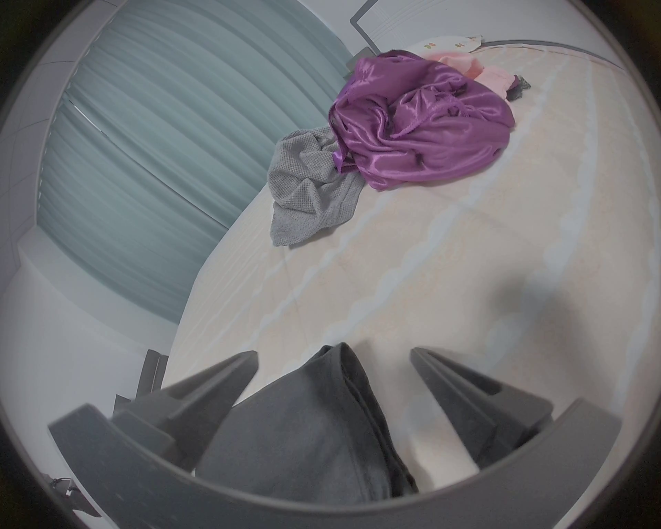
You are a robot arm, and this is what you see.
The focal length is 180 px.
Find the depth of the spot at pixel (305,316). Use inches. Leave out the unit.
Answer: 6.5
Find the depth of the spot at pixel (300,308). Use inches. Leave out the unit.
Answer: 7.0
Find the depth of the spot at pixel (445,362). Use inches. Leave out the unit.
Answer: 2.6
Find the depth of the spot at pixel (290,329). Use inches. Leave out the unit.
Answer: 6.7
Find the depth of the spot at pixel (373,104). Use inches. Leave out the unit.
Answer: 5.1
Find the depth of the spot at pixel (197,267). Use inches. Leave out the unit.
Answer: 58.9
